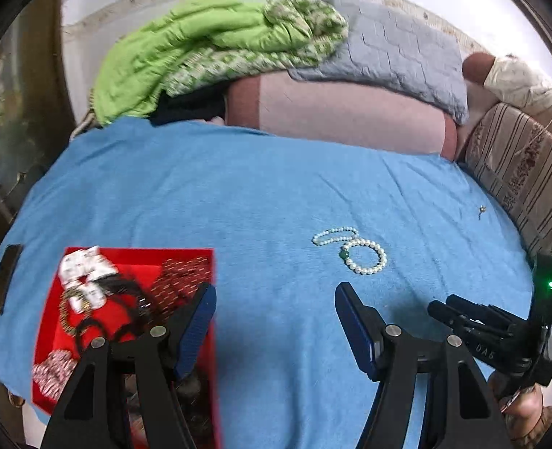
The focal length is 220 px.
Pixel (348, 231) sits 13.4in from the camera.
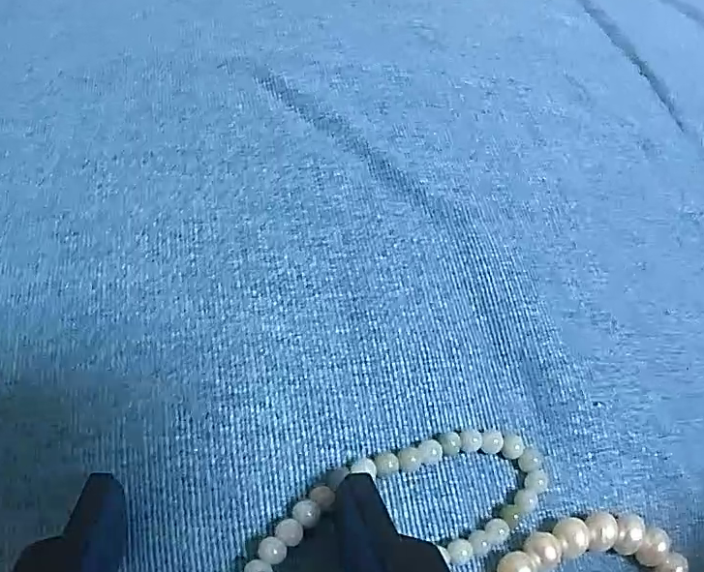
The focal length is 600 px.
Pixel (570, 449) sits 5.4in from the camera.
